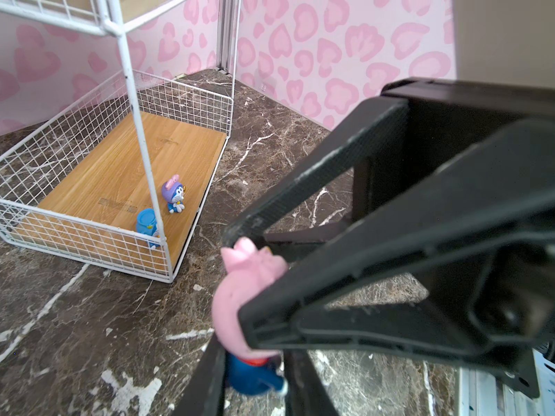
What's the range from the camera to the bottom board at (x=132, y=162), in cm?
Around 35.2cm
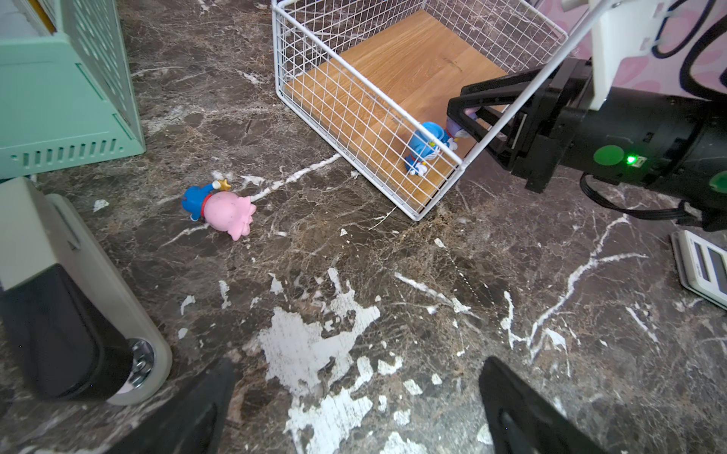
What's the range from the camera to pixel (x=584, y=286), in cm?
Around 26.9cm
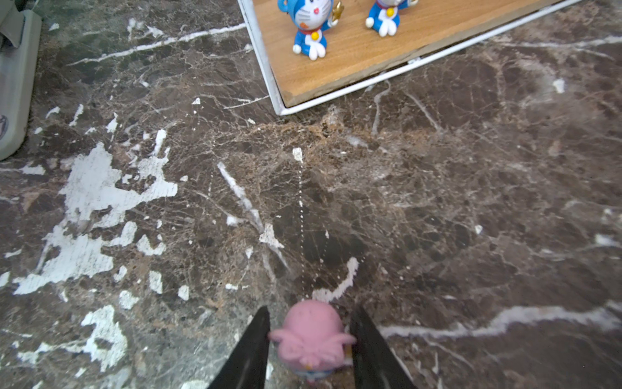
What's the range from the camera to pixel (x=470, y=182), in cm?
Around 14.0cm
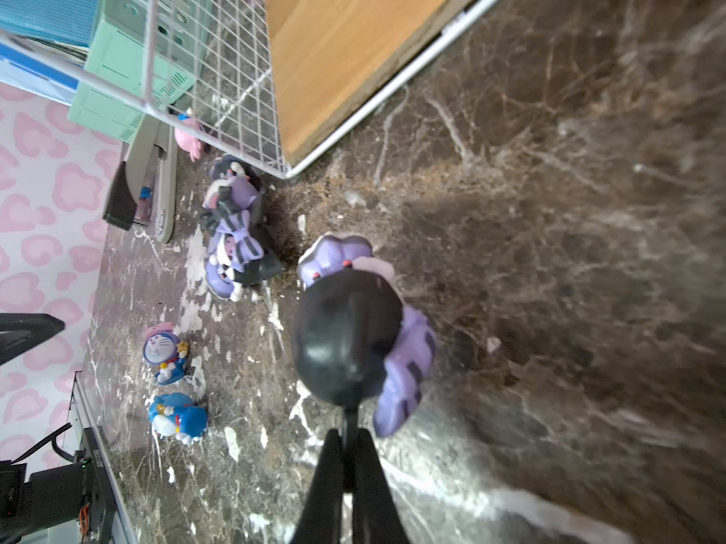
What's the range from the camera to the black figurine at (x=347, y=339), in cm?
Around 7.3cm
